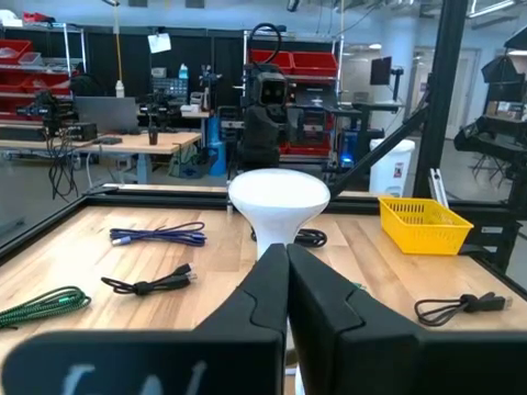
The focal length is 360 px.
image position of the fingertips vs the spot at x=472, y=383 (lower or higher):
Higher.
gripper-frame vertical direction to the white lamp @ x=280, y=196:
Down.
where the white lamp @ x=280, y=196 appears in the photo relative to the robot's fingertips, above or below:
Above.
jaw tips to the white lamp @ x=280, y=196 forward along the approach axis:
7.7 inches.
